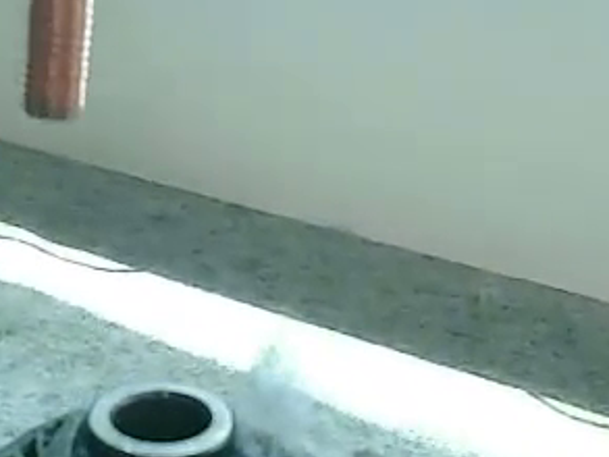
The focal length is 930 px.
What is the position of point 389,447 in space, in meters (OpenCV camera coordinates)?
(0.032, 0.083, 0.356)

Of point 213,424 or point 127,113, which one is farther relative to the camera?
point 127,113

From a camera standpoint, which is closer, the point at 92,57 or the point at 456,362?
the point at 456,362

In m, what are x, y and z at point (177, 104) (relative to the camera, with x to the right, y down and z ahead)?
(-0.074, -0.072, 0.543)

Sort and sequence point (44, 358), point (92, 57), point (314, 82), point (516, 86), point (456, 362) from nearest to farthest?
point (44, 358) < point (456, 362) < point (516, 86) < point (314, 82) < point (92, 57)

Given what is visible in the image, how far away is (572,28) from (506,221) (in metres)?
0.100

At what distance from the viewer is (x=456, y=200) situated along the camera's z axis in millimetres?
497

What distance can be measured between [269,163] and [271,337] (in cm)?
14.3

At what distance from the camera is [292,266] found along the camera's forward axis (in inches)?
18.93

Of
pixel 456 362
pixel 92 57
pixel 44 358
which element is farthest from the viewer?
pixel 92 57

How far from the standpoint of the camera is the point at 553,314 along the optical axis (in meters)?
0.464

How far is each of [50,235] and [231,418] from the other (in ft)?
1.278

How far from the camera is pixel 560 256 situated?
19.14 inches

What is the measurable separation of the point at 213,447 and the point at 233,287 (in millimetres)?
347

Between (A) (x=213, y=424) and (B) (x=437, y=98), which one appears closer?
(A) (x=213, y=424)

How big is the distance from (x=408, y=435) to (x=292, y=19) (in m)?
0.236

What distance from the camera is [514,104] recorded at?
0.468m

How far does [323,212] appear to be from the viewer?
53.1 cm

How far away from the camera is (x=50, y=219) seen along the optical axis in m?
0.505

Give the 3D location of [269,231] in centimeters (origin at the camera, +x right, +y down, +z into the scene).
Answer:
(-1.9, 0.2, 51.4)

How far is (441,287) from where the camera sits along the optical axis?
0.478 m

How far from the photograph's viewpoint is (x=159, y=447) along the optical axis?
10.9 cm

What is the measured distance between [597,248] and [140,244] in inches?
9.01
